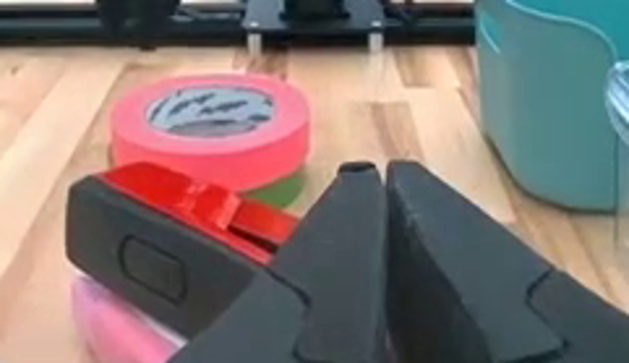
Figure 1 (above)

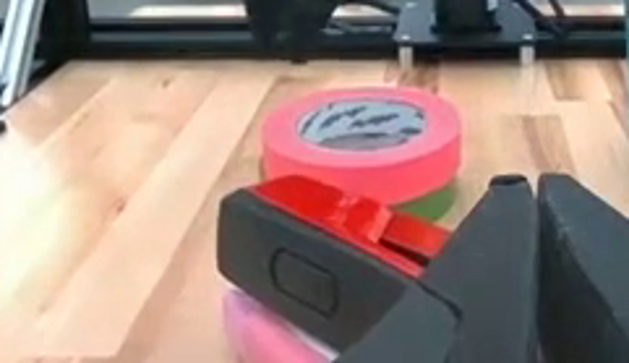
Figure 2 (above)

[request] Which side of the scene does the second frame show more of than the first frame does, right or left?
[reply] left
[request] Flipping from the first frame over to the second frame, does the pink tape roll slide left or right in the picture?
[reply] right
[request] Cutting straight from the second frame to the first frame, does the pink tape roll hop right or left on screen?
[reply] left
